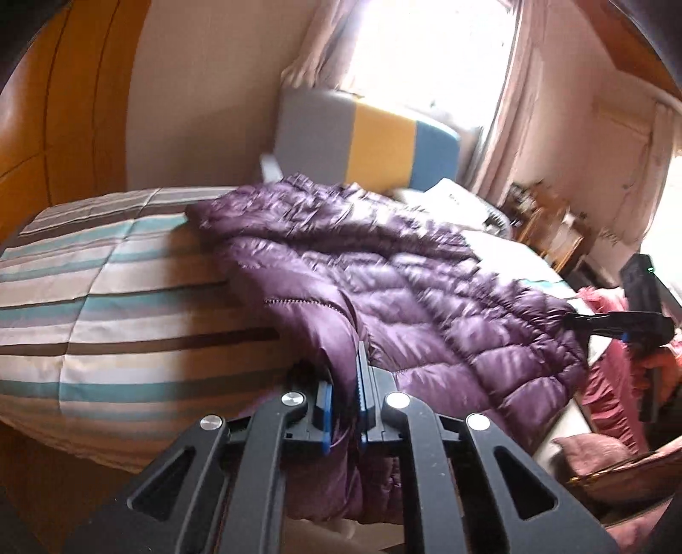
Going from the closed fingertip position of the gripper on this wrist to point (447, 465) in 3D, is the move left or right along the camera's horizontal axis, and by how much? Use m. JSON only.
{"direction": "right", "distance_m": 0.026}

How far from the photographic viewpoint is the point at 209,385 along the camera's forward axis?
7.38 inches

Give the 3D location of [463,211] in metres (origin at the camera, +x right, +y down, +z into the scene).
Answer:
(0.560, -0.329, 1.066)

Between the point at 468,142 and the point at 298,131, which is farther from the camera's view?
the point at 468,142

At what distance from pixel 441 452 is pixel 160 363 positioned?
0.764ft

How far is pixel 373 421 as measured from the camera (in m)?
0.07

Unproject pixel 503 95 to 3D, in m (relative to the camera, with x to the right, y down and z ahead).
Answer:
(1.160, -1.343, 1.222)

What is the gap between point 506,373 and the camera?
201 mm

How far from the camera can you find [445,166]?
1.42 metres

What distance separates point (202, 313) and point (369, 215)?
0.929 feet

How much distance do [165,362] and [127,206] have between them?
0.43m

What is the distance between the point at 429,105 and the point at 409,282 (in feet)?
5.82

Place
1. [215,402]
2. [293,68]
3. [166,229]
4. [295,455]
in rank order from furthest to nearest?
[293,68], [166,229], [215,402], [295,455]

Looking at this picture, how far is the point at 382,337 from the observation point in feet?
0.77

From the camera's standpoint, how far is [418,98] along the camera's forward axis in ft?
4.66

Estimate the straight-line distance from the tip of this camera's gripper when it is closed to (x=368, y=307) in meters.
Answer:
0.15

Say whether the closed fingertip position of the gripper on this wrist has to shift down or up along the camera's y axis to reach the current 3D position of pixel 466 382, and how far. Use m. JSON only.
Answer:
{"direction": "down", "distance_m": 0.055}

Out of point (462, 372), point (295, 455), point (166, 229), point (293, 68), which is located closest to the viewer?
point (295, 455)

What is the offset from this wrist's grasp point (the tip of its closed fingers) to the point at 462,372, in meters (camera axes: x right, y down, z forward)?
(0.114, 0.048, 0.085)

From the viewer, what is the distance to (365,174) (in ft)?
4.18

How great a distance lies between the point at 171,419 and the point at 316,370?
6.03 inches

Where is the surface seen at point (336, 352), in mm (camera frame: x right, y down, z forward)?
(-2, 27, 102)

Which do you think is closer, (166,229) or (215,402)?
(215,402)

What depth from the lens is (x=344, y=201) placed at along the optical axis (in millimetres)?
433

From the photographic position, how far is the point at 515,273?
1.814 ft

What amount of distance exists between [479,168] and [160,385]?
2.08m
